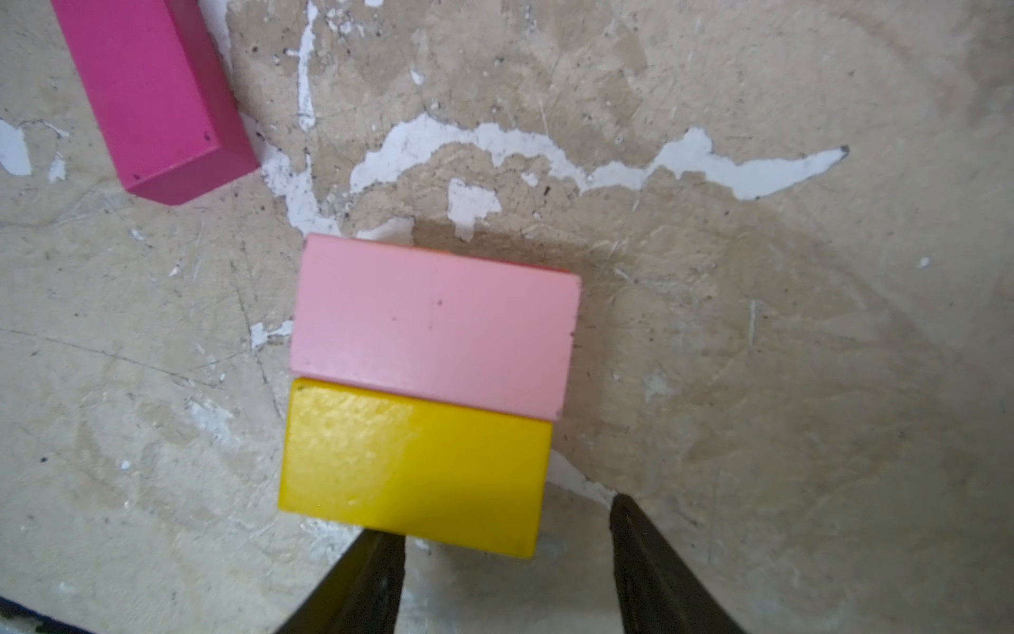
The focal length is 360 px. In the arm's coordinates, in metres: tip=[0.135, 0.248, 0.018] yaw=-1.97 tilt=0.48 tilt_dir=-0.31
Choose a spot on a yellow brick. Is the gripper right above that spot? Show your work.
Yellow brick: at (403, 465)
Spot straight below the gripper: (502, 519)
Error right in the image ~ -0.020 m
Error up in the image ~ 0.020 m
Image right, in the arm's axes = (cos(yaw), sin(yaw)) = (cos(-1.97), sin(-1.97)) = (-0.389, -0.921)
Image up, in the arm's axes = (-sin(yaw), cos(yaw)) = (0.921, -0.389)
Move = error right * image right + error up * image up = -0.020 * (-0.389, -0.921) + 0.020 * (0.921, -0.389) = (0.026, 0.011) m
Target = tip + move = (0.135, 0.248) + (0.026, 0.011) = (0.161, 0.259) m
Length of the move = sqrt(0.026**2 + 0.011**2) = 0.028 m
Lined up (within 0.02 m)? 0.028 >= 0.02, so no
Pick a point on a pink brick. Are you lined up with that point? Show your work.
Pink brick: at (142, 49)
Spot straight below the gripper: (502, 519)
Error right in the image ~ -0.091 m
Error up in the image ~ 0.115 m
Image right, in the arm's axes = (cos(yaw), sin(yaw)) = (cos(-1.97), sin(-1.97)) = (-0.389, -0.921)
Image up, in the arm's axes = (-sin(yaw), cos(yaw)) = (0.921, -0.389)
Move = error right * image right + error up * image up = -0.091 * (-0.389, -0.921) + 0.115 * (0.921, -0.389) = (0.141, 0.039) m
Target = tip + move = (0.135, 0.248) + (0.141, 0.039) = (0.276, 0.287) m
Length of the move = sqrt(0.141**2 + 0.039**2) = 0.146 m
Lined up (within 0.02 m)? 0.146 >= 0.02, so no
